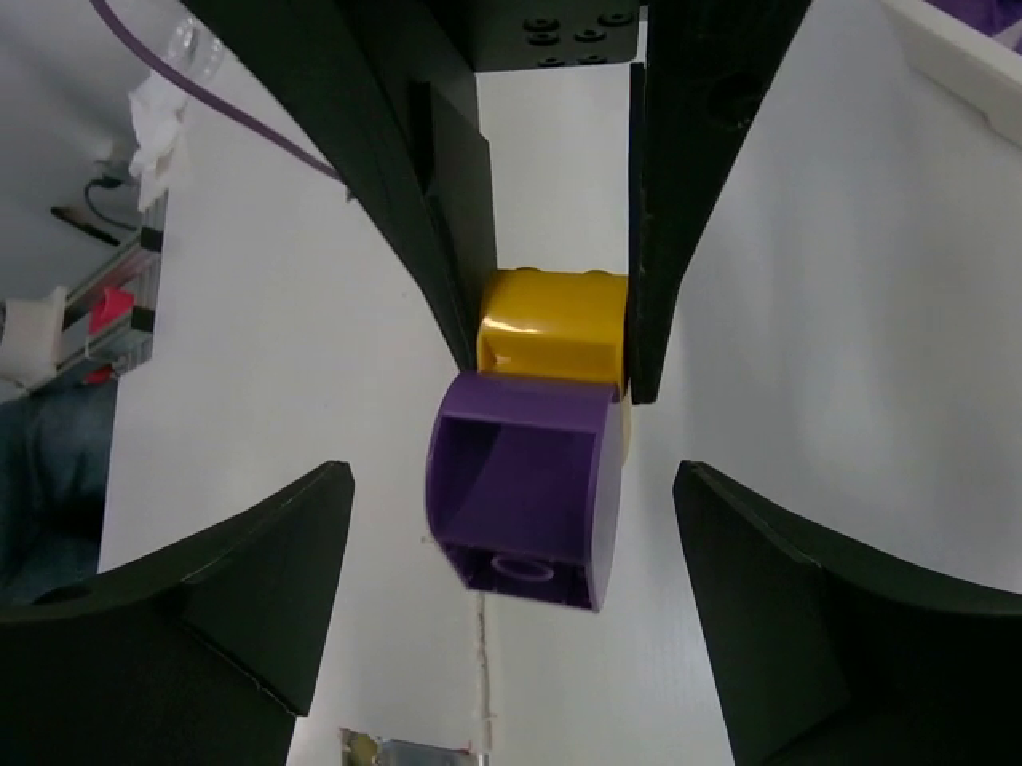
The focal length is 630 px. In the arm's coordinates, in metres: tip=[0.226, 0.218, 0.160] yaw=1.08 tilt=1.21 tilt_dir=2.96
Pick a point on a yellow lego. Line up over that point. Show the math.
Yellow lego: pixel (551, 326)
Going straight down, the gripper lands at: (752, 512)
Offset right in the picture ≈ 0.022 m, after correcting for the viewing angle (in raw pixels, the point is left of the landing spot)
Offset up in the picture ≈ 0.030 m
Picture right, in the arm's axes = (cos(yaw), sin(yaw)) = (cos(1.08), sin(1.08)) = (0.471, 0.882)
Picture up, in the arm's axes = (-sin(yaw), cos(yaw)) = (-0.882, 0.471)
Move = offset right · picture right + offset up · picture up = 0.022 · (0.471, 0.882) + 0.030 · (-0.882, 0.471) = (-0.016, 0.034) m
Goal = tip + move = (0.226, 0.218) + (-0.016, 0.034) = (0.210, 0.252) m
Distance to move = √((-0.016)² + 0.034²) = 0.038 m
Lined up to begin with (within 0.02 m)? 0.038 ≥ 0.02, so no
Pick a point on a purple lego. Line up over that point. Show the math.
Purple lego: pixel (522, 469)
Going straight down, the gripper lands at: (752, 512)
Offset right in the picture ≈ 0.018 m, after correcting for the viewing angle (in raw pixels, the point is left of the landing spot)
Offset up in the picture ≈ 0.000 m
Picture right, in the arm's axes = (cos(yaw), sin(yaw)) = (cos(1.08), sin(1.08)) = (0.471, 0.882)
Picture up, in the arm's axes = (-sin(yaw), cos(yaw)) = (-0.882, 0.471)
Move = offset right · picture right + offset up · picture up = 0.018 · (0.471, 0.882) + 0.000 · (-0.882, 0.471) = (0.008, 0.016) m
Goal = tip + move = (0.226, 0.218) + (0.008, 0.016) = (0.234, 0.234) m
Distance to move = √(0.008² + 0.016²) = 0.018 m
Lined up to begin with (within 0.02 m)? 0.018 < 0.02, so yes
